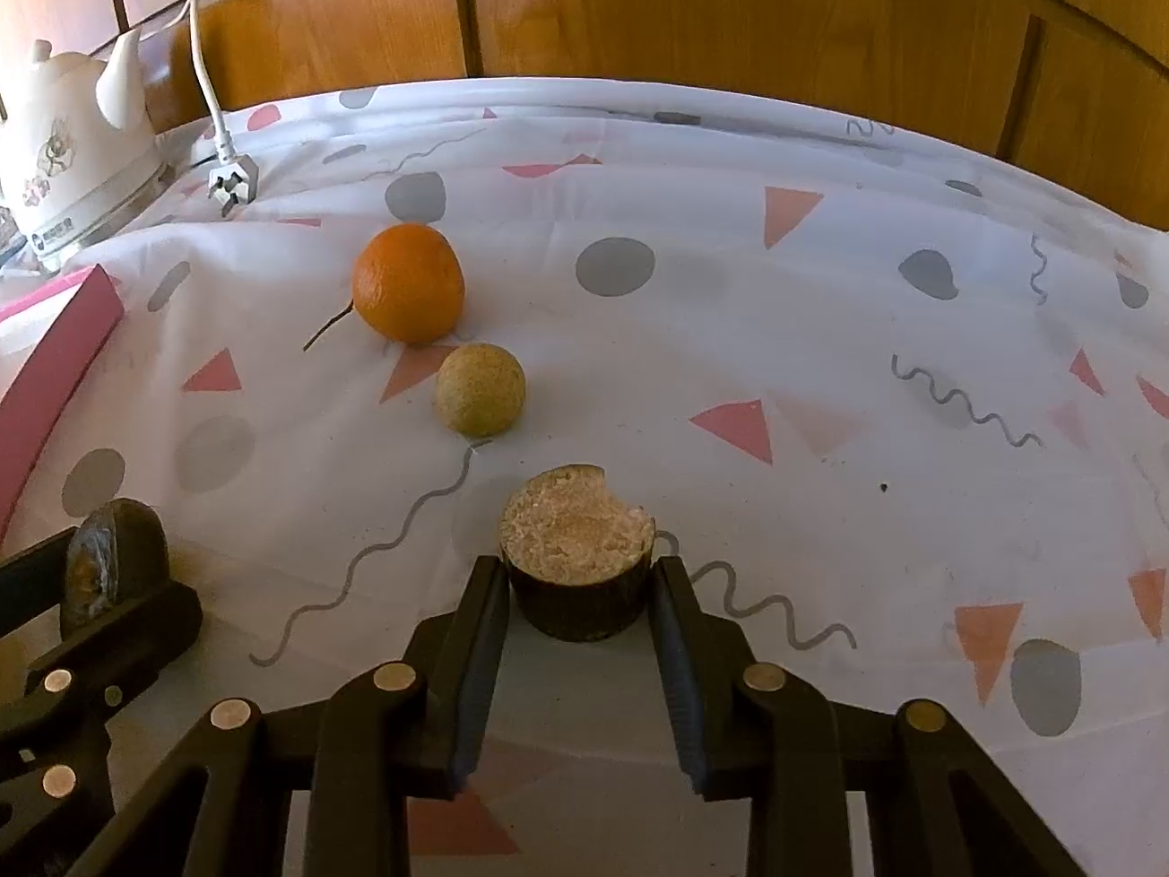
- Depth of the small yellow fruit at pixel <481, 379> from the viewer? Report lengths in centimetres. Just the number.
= 14.7
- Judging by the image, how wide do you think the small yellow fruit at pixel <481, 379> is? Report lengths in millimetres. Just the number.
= 25
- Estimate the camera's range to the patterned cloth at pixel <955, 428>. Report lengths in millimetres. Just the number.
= 153
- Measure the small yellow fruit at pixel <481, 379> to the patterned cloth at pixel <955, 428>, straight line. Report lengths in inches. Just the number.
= 6.0
